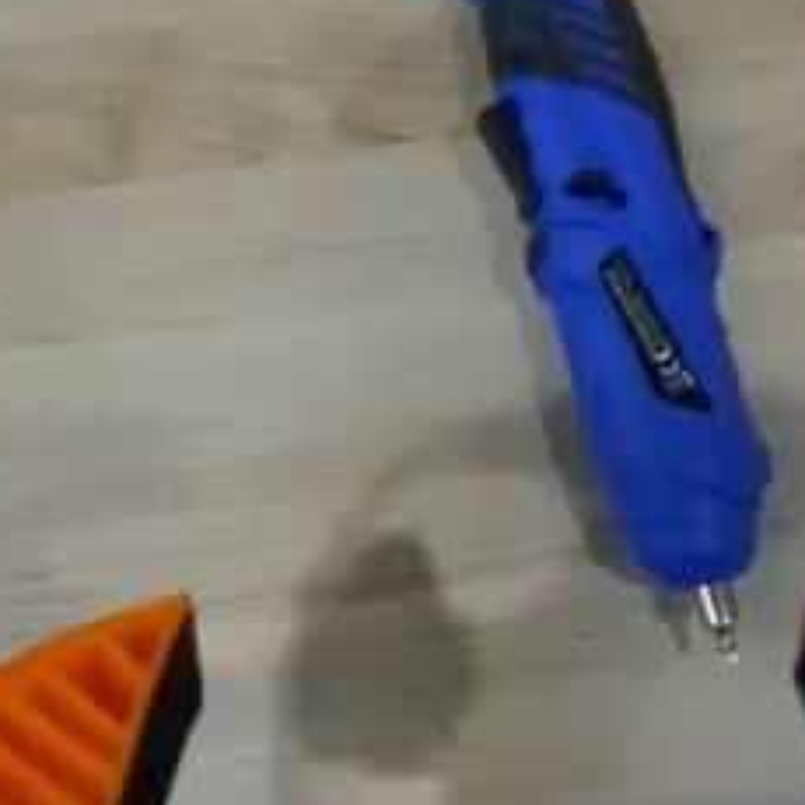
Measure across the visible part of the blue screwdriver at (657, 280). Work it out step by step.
Real size ≈ 5.0 cm
Edge pixels: (553, 316), (719, 260)
Apparent size = √((719 − 553)² + (316 − 260)²) = 175 px
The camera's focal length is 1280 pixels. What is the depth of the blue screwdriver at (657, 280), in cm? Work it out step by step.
Depth = focal length × real size / apparent size = 1280 × 5.0 / 175 = 36.6 cm
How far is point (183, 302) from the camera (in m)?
0.392
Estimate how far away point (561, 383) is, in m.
0.396
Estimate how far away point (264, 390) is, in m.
0.392
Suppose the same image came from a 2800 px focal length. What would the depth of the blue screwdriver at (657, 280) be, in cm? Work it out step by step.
Depth = focal length × real size / apparent size = 2800 × 5.0 / 175 = 80.0 cm
